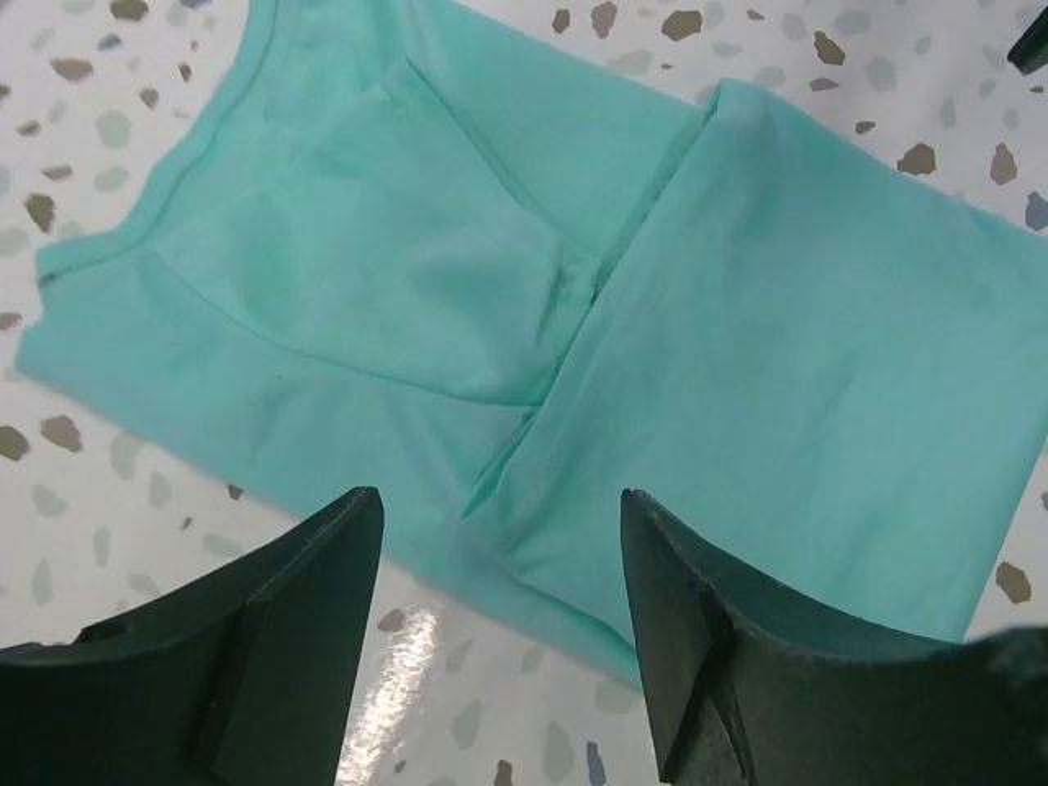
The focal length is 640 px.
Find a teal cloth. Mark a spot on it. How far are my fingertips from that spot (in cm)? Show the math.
Where the fingertips would meet: at (499, 503), depth ≈ 14.8 cm
Teal cloth: at (442, 266), depth ≈ 26.9 cm
Forward = object depth - fingertip depth = 26.9 - 14.8 = 12.1 cm
Right of the fingertips ≈ -3.0 cm
Down from the fingertips ≈ -8.0 cm
Straight-line distance = √(forward² + right² + down²) = √(12.1² + (-3.0)² + (-8.0)²) = 14.8 cm
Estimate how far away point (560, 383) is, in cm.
24.1
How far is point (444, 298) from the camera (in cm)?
26.7
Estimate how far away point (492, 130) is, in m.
0.291
